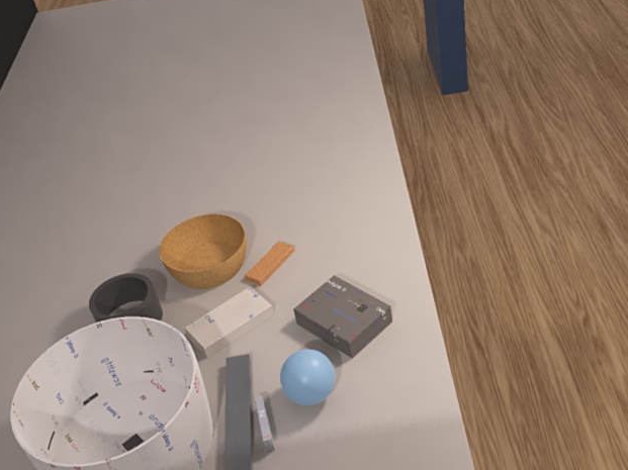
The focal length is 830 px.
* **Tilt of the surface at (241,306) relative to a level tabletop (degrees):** 0
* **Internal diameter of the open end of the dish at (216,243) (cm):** 13
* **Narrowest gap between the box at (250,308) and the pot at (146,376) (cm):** 5
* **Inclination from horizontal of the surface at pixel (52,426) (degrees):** 84
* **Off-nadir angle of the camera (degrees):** 51
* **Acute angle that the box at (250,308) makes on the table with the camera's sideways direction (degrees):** 38
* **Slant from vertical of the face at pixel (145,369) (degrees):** 6
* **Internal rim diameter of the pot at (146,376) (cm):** 21
